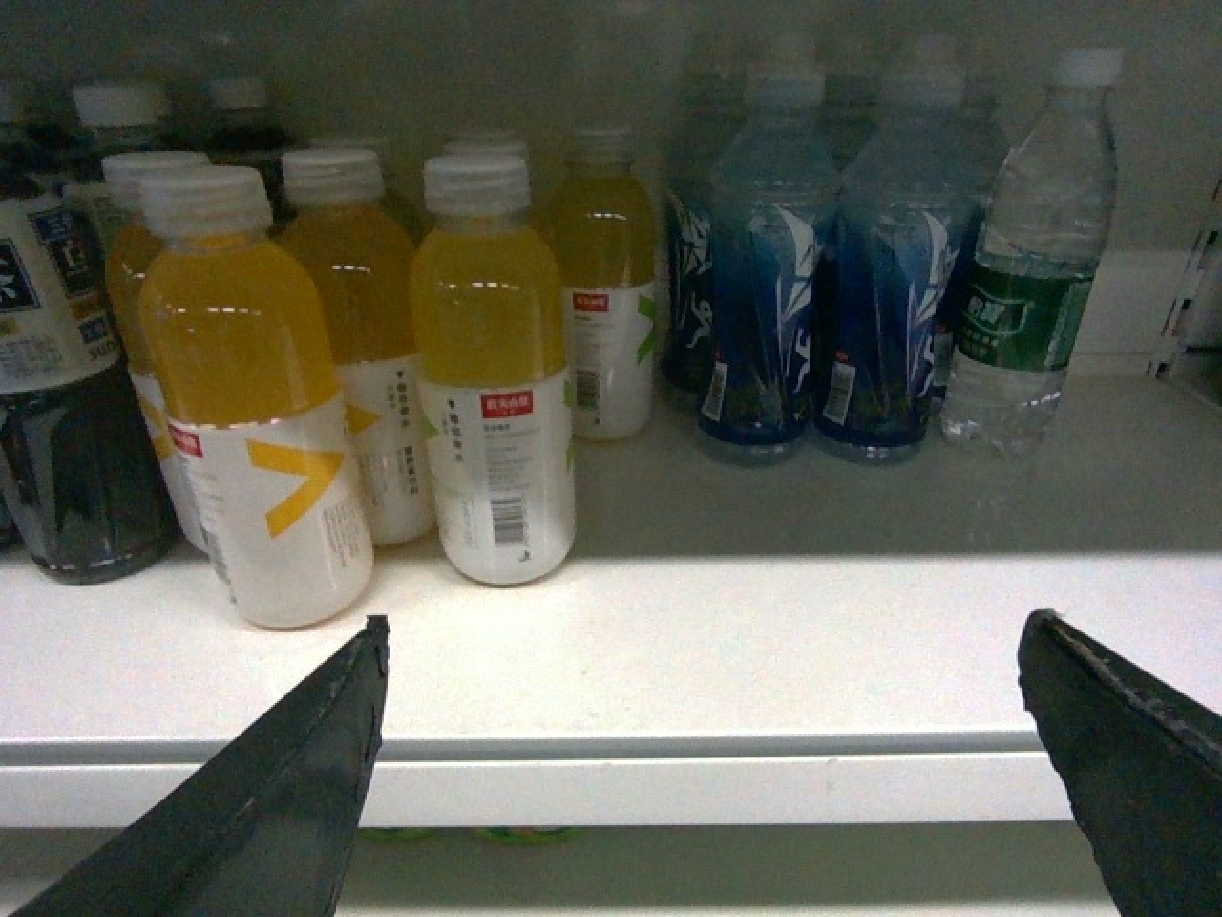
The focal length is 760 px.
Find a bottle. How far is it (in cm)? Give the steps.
Location: (231, 310)
Opposite edges: (193, 169), (312, 621)
Apparent size = √((312 − 193)² + (621 − 169)²) = 467 px
Actual size ≈ 17.9 cm
Distance = focal length × actual size ÷ apparent size = 760 × 17.9 ÷ 467 = 29.1 cm
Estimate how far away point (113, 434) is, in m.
0.34
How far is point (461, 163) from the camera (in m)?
0.28
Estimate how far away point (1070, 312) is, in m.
0.41
